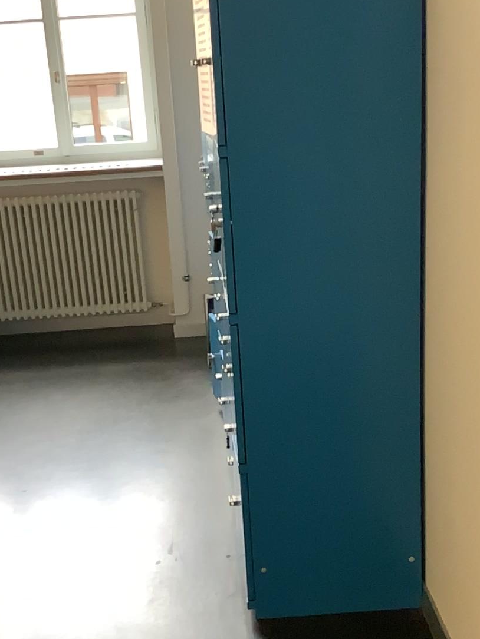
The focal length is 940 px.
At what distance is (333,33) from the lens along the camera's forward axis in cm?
225

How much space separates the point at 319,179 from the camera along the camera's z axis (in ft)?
7.65

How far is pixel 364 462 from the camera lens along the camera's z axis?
2534 millimetres

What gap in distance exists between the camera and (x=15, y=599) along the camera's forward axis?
2.80 m

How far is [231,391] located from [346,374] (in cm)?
31

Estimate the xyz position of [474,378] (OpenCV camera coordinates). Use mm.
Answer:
(511, 129, 2046)

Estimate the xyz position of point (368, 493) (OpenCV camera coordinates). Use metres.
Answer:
(0.35, 0.48, 2.56)

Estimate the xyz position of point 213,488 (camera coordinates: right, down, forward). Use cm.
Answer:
(-10, 63, 349)

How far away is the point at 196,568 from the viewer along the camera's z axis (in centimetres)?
293

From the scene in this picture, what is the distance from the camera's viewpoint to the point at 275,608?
8.58 feet

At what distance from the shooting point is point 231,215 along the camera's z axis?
2.36m

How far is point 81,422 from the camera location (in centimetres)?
424

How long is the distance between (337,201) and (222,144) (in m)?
0.32

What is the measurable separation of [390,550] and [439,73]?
4.25 ft

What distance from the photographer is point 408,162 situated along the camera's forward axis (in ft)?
7.66
